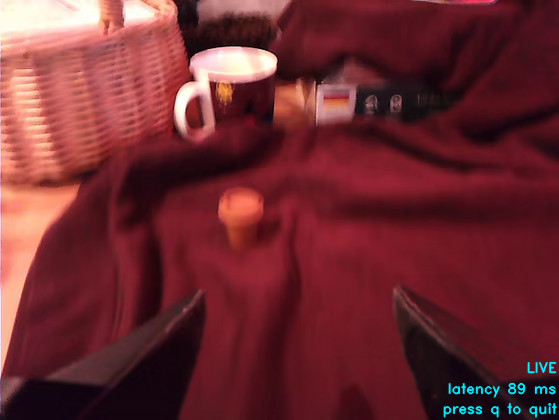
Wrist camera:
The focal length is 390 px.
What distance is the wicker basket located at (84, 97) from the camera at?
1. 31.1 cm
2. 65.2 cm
1
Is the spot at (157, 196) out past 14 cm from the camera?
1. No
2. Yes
2
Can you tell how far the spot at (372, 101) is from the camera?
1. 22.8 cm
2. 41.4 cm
2
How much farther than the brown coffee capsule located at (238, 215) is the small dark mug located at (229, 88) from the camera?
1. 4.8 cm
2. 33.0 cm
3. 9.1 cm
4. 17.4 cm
3
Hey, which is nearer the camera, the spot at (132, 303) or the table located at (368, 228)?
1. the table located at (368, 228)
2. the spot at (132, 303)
2
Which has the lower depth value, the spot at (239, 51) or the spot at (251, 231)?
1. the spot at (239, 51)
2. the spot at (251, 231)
2
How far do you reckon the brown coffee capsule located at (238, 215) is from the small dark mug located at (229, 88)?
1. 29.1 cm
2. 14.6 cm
2
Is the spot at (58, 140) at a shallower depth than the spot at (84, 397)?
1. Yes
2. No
2
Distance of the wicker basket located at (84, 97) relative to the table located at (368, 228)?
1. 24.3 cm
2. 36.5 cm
1
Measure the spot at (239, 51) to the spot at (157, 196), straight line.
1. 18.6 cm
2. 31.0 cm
1
